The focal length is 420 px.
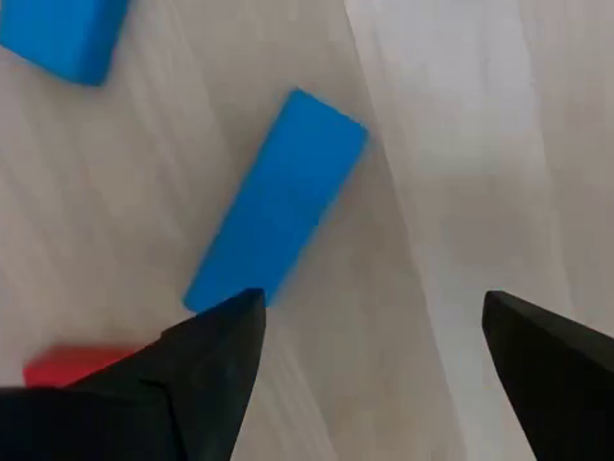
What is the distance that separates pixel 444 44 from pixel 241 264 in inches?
3.49

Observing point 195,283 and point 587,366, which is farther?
point 195,283

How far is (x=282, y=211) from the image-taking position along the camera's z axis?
0.123m

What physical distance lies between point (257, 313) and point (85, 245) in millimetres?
84

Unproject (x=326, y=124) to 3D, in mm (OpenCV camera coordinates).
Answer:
(6, -29, 115)

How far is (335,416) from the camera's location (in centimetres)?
15.3

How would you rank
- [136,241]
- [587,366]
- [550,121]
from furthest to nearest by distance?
[136,241], [550,121], [587,366]

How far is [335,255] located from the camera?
0.450 ft

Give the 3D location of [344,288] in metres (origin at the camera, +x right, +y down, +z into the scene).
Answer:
(0.013, 0.020, 0.140)

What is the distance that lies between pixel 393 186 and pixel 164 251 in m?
0.080

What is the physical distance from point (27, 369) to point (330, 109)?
0.451ft

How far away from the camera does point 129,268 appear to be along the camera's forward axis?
0.487 feet

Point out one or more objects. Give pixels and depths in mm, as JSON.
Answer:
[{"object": "blue rectangular block", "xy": [276, 197], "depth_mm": 122}]

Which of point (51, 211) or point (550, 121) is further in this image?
point (51, 211)

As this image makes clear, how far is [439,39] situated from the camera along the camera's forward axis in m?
0.116

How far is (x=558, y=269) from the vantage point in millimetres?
128

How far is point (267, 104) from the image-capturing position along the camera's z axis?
0.128 m

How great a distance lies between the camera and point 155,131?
0.135 m
